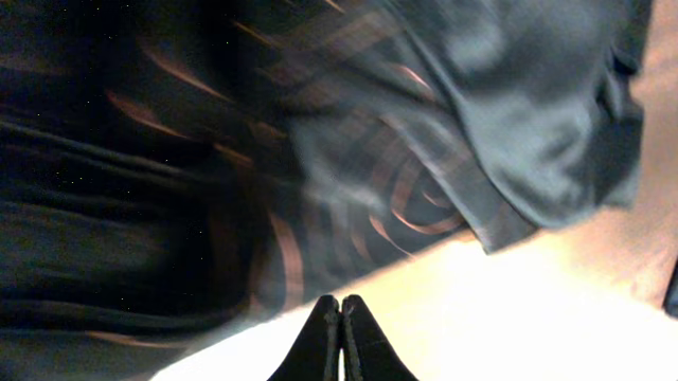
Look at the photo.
Based on this photo, what's the distance between the point at 28,55 and the point at 366,171? (in cm)

9.0 centimetres

what is distance of the point at 214,220 to the camera
(in cm)

9.8 centimetres

The point at 16,246 is how far from the point at 596,201? (in cm)

23.1 centimetres

For this image, determine the depth of the point at 596,201. (in cm)

17.8 centimetres

Checking: how far is the point at 366,171 from my camera right now? (in cm)

11.8 centimetres

How far does the camera sit from the point at 199,213? (in cm)

9.6 centimetres

Would the point at 16,246 be more than 3 centimetres from the camera in this shot?

yes

